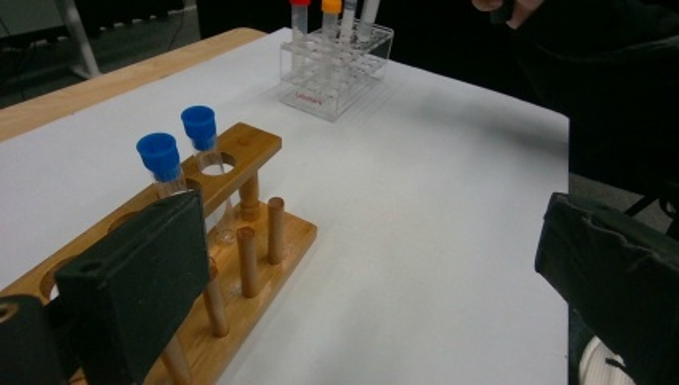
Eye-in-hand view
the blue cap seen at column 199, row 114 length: 2.2 cm
